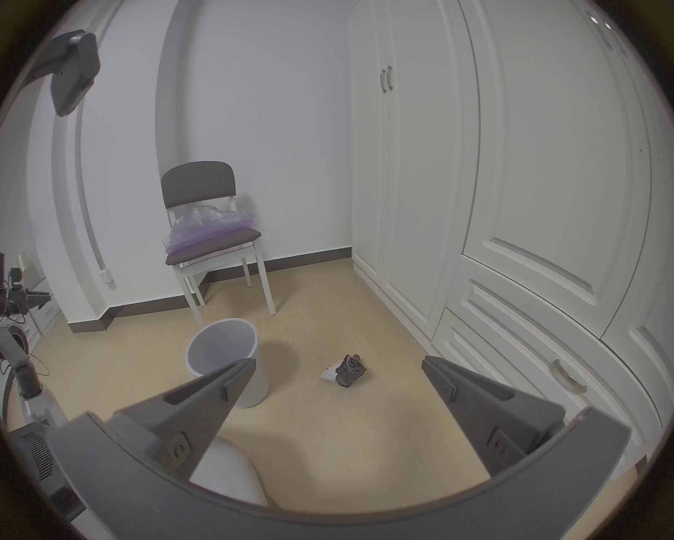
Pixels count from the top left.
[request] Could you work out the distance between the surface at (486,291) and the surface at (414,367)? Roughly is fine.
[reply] ~398 mm.
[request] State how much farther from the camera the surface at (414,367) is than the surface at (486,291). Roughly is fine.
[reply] ~227 mm.
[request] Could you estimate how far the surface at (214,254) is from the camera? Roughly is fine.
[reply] ~618 mm.
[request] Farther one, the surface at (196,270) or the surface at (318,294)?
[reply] The surface at (318,294).
